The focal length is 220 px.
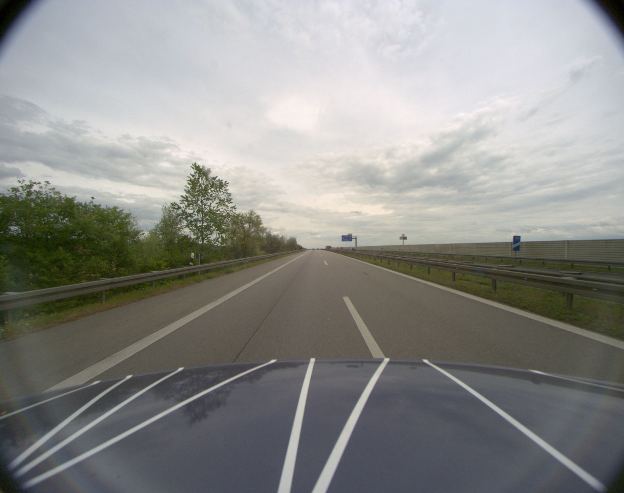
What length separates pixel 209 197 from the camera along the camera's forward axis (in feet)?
62.7

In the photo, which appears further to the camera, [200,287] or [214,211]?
[214,211]

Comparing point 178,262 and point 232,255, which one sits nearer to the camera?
point 178,262

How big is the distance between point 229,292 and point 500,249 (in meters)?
28.4

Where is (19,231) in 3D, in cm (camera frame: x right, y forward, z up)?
(-1026, 766, 60)

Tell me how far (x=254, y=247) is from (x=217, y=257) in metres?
7.52

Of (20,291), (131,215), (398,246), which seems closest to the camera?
(20,291)

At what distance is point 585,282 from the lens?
212 inches

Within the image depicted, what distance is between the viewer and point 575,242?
55.9ft

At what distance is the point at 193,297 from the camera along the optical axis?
25.6ft

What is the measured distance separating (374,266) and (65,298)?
616 inches

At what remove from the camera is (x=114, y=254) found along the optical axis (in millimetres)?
9633

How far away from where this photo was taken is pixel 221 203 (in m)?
20.5

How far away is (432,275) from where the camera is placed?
11.0 m

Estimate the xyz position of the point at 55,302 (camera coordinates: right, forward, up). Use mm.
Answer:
(-6010, 5115, -1242)

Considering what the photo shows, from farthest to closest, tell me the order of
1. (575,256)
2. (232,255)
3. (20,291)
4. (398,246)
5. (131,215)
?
(398,246)
(232,255)
(575,256)
(131,215)
(20,291)

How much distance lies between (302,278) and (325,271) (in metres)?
3.13

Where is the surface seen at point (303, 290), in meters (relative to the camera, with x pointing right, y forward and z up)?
(-0.36, 8.43, -1.59)

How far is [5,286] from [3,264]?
1.84 meters

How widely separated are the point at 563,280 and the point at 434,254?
113 ft

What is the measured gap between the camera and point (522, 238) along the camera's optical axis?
829 inches

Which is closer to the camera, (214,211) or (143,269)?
(143,269)

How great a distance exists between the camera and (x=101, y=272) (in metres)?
8.11
